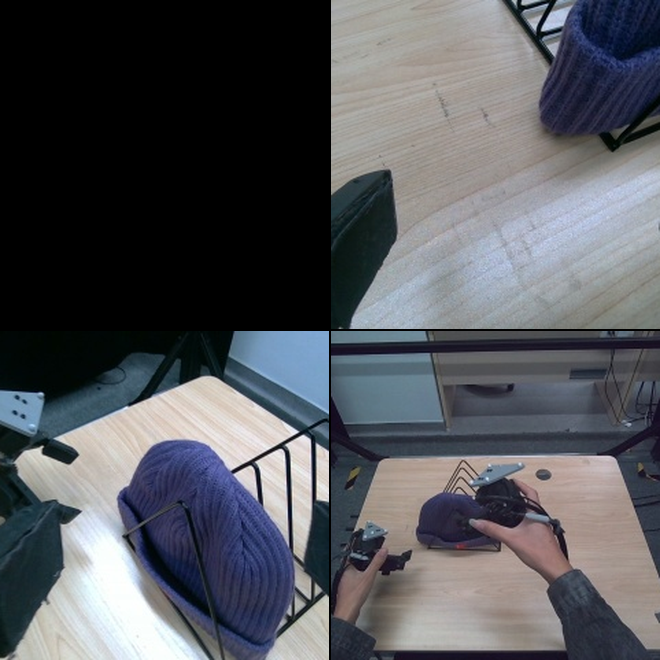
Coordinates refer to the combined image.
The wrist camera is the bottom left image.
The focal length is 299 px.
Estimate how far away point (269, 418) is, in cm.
52.7
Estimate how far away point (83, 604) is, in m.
0.322
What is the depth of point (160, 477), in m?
0.245
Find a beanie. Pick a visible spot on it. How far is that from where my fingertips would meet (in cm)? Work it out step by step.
Where the fingertips would meet: pixel (182, 512), depth ≈ 11.2 cm
Beanie: pixel (212, 537), depth ≈ 21.9 cm
Ahead = object depth − fingertip depth = 21.9 − 11.2 = 10.7 cm
Right of the fingertips ≈ 3.0 cm
Down from the fingertips ≈ 2.4 cm
Distance = √(ahead² + right² + down²) = √(10.7² + 3.0² + 2.4²) = 11.4 cm
